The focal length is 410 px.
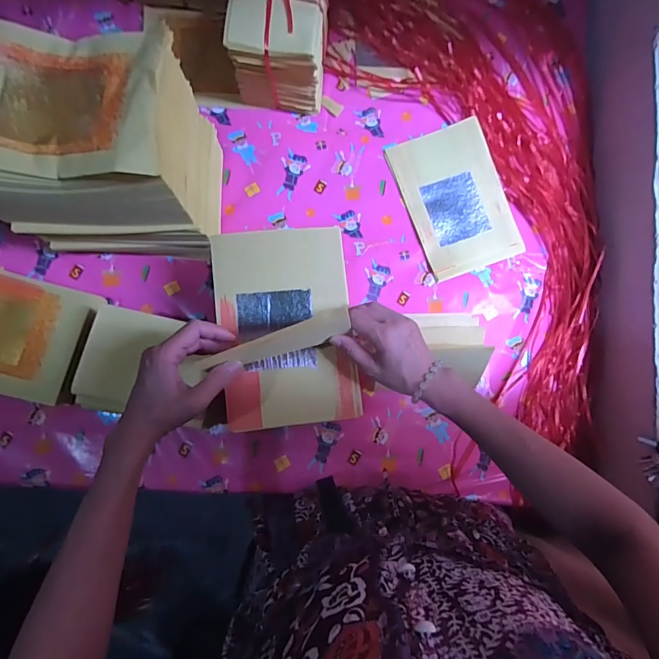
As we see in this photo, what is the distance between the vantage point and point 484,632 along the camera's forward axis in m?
0.233

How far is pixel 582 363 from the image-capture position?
1.964 ft

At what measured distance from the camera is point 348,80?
0.686 m

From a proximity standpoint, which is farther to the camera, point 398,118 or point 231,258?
point 398,118

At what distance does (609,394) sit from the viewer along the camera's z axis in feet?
1.860

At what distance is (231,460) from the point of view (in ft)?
2.024

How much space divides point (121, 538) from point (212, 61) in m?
0.719

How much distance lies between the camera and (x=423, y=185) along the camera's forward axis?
678 mm

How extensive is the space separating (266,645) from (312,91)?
26.44 inches

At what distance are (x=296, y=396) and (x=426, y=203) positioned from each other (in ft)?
1.267

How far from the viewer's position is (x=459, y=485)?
0.611m

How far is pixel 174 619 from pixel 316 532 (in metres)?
1.200

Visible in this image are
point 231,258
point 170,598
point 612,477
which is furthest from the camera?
point 170,598

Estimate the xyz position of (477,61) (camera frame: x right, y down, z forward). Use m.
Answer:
(0.250, -0.451, 0.682)

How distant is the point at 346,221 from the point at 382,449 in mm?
363

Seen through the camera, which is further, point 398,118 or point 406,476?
point 398,118

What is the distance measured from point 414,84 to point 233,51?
29.3 centimetres

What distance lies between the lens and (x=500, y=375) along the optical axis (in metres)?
0.629

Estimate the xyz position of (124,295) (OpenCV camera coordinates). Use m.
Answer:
(-0.305, -0.050, 0.643)

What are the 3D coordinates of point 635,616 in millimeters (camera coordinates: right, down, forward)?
(231, 217, 291)

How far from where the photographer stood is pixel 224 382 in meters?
0.414

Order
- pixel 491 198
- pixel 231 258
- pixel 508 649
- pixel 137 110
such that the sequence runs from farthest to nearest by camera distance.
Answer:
pixel 491 198 > pixel 231 258 > pixel 137 110 > pixel 508 649
